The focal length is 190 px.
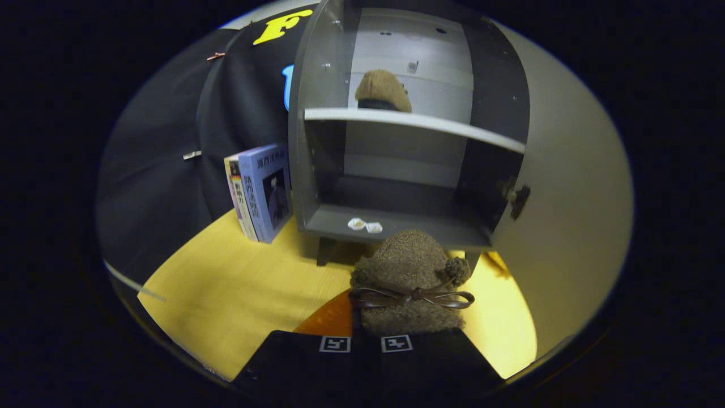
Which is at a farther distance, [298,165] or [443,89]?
[443,89]

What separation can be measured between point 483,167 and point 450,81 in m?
0.293

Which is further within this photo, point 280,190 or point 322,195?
point 280,190

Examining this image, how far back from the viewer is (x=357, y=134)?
468 millimetres

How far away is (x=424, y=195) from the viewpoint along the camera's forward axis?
0.444 m

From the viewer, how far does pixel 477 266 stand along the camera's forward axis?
39.7cm

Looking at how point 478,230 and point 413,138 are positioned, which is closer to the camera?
point 478,230

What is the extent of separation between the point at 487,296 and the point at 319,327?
397 millimetres

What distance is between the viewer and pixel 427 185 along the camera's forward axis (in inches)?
20.17

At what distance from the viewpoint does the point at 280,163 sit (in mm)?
436

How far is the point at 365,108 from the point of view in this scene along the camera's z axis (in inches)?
9.26

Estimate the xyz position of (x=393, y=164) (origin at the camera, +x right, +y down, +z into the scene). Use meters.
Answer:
(0.074, -0.152, 0.508)

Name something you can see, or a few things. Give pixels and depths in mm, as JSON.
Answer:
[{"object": "yellow tabletop", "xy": [226, 289], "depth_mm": 259}, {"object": "fuzzy brown bow-tied shoe", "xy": [409, 280], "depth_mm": 114}]

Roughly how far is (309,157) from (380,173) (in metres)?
0.285

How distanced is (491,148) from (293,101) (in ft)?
1.243

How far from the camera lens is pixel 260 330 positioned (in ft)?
0.669

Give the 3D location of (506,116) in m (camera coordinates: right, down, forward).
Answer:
(0.268, -0.211, 0.236)

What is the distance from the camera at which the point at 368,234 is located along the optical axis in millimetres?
280
